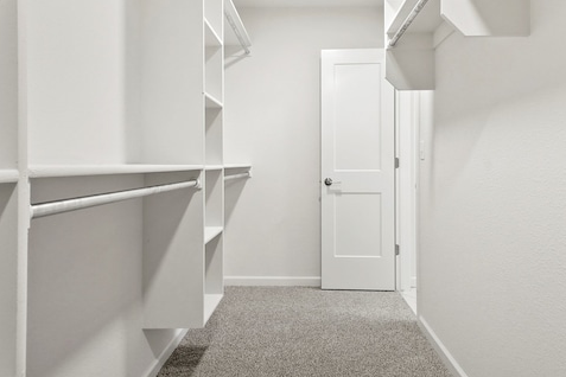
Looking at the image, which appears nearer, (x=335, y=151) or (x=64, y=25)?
(x=64, y=25)

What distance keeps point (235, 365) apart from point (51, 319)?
44.5 inches

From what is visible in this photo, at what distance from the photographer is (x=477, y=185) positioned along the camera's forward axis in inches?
63.2

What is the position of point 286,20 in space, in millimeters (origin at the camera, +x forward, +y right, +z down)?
(3434, 35, -1501)

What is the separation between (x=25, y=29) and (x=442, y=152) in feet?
6.24

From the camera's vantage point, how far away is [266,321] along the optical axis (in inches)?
105

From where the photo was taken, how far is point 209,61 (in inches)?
85.8

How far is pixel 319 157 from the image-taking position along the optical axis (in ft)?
11.4

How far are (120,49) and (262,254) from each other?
90.8 inches

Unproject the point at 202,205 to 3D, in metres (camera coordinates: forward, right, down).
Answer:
(1.77, -0.36, 0.07)

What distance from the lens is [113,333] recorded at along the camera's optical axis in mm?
1562

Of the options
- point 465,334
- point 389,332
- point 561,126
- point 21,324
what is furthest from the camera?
point 389,332

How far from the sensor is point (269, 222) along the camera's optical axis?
352cm

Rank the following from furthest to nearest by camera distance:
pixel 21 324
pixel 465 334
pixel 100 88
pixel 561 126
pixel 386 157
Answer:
pixel 386 157, pixel 465 334, pixel 100 88, pixel 561 126, pixel 21 324

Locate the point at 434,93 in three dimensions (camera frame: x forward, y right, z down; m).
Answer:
(2.13, 0.85, -0.54)

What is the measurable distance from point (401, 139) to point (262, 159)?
4.01 ft

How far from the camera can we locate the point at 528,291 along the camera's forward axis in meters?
1.23

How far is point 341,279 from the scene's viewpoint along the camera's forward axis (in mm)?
3348

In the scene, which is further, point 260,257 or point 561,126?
point 260,257

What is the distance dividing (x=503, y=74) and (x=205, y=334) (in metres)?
2.12

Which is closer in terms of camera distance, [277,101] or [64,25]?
[64,25]

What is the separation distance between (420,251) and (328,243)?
1.00 meters

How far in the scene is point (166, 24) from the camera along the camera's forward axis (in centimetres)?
178
